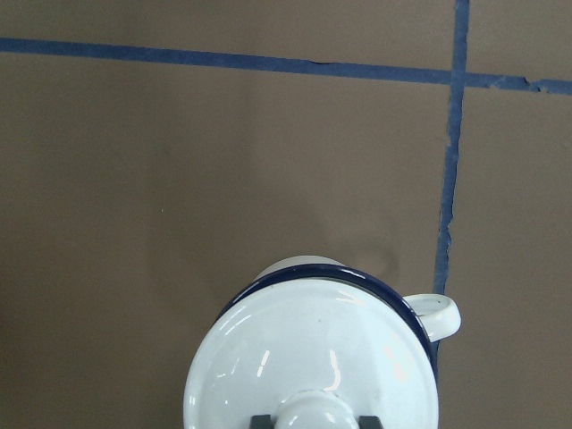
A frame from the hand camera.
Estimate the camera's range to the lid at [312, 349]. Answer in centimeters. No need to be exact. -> 15 centimetres
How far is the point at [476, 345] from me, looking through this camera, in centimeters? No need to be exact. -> 29 centimetres
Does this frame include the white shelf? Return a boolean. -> false
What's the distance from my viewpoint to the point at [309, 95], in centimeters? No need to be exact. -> 29 centimetres
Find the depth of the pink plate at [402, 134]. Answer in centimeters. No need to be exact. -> no pink plate in view
